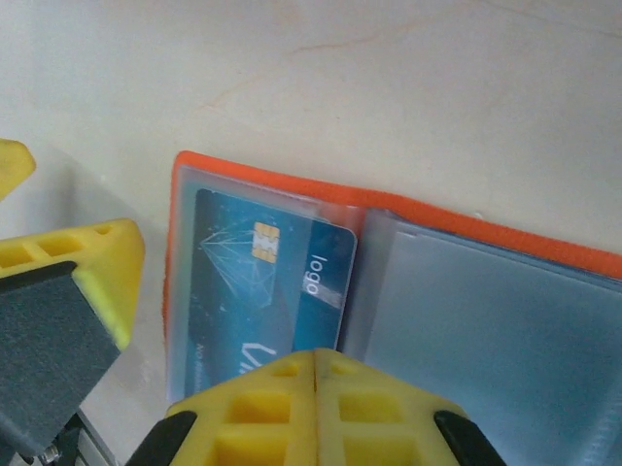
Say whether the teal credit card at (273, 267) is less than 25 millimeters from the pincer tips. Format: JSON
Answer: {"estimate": false}
